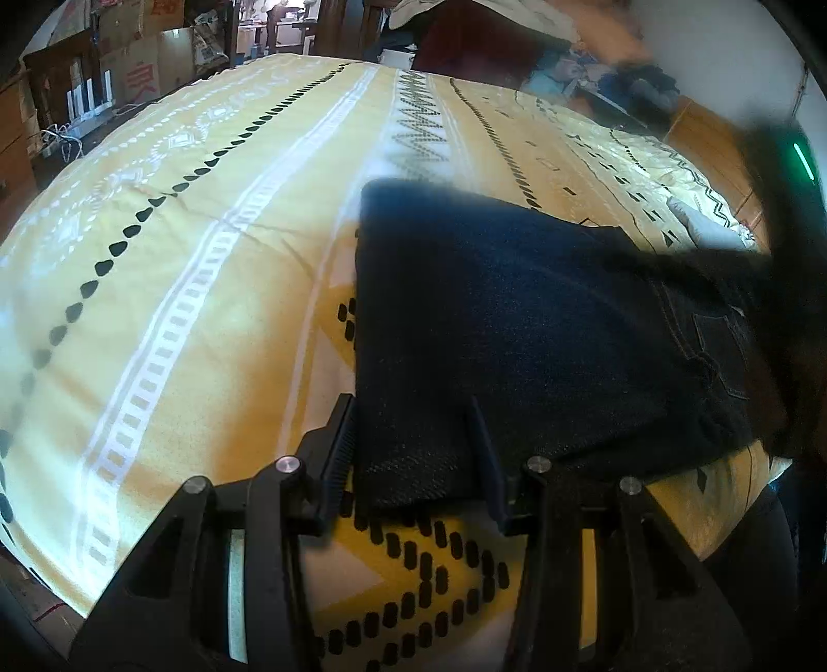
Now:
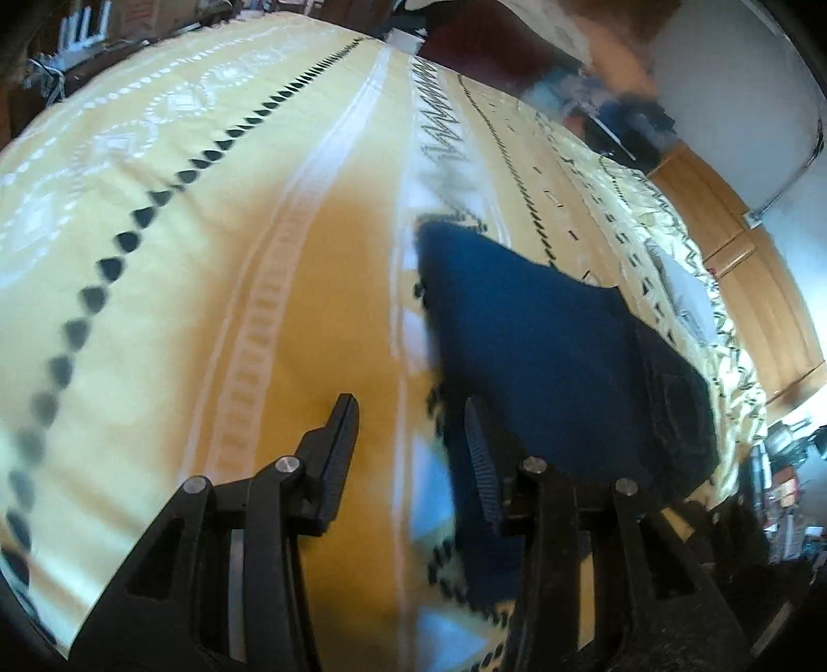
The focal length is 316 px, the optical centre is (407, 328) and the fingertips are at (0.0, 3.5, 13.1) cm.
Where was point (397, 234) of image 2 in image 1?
[345, 200]
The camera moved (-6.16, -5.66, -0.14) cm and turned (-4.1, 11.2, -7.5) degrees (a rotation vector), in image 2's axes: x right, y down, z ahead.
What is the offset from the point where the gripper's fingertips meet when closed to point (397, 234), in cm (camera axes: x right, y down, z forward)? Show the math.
In image 1: (345, 200)
Lens distortion: small
Without the rotation = (345, 200) rotated by (4.1, -11.2, 7.5) degrees = (295, 153)
Shift in x = 295 - 397 = -102 px
Pixels from centre = 295 - 407 = -112 px
Depth = (focal length × move right - pixels from centre × move ahead) / shift = (316 × (-6.16) - (-112) × (-0.14)) / (-102) = (-1946.56 - 15.68) / (-102) = -1962.24 / (-102) = 19.2 cm
Right of the camera ≈ -0.6 cm
Down from the camera ≈ -5.9 cm
From the fingertips = (right, down, depth) - fingertips = (-0.6, -5.9, 19.2) - (0.0, 3.5, 13.1) = (-0.6, -9.4, 6.1) cm
Would the fingertips close on that exact spot? no
